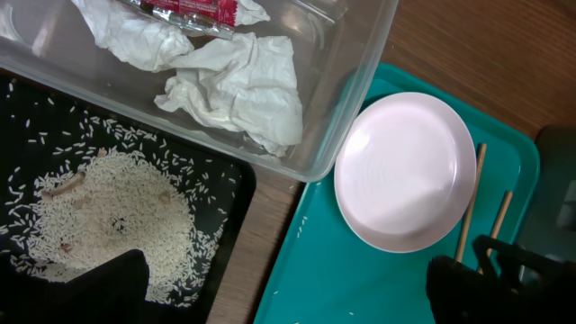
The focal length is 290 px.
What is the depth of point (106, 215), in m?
0.285
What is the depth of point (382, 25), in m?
0.228
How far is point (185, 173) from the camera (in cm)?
29.9
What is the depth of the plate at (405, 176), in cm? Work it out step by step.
True size ≈ 18.6 cm
Opposite edges: (372, 245), (440, 100)
Apparent size = √((440 − 372)² + (245 − 100)²) = 160 px
Depth = focal length × true size / apparent size = 290 × 18.6 / 160 = 33.7 cm
